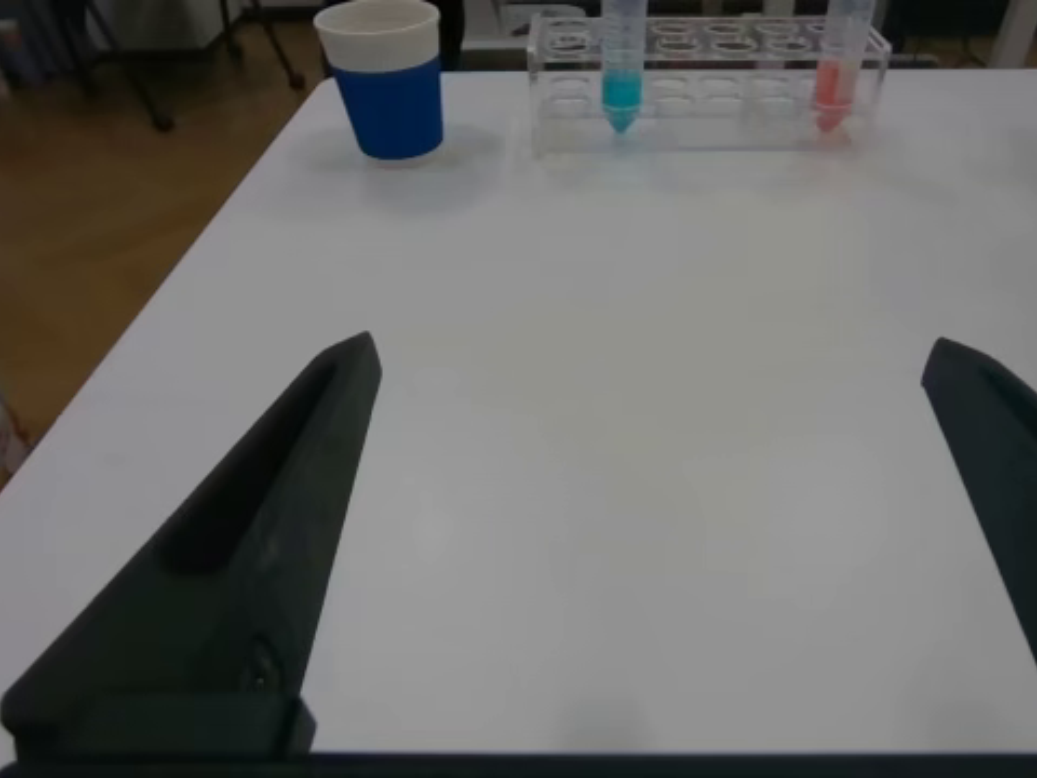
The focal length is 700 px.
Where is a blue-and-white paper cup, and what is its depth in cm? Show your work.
Position in the image: (381, 42)
Opposite edges: (335, 82), (438, 79)
Size in the image = √((438 - 335)² + (82 - 79)²) = 103 px
True size ≈ 6.5 cm
Depth = focal length · true size / size in the image = 700 · 6.5 / 103 = 44.2 cm
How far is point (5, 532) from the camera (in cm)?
26.8
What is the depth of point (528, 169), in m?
0.481
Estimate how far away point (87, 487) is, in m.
0.284
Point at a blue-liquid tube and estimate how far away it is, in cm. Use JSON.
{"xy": [625, 74], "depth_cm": 46.2}
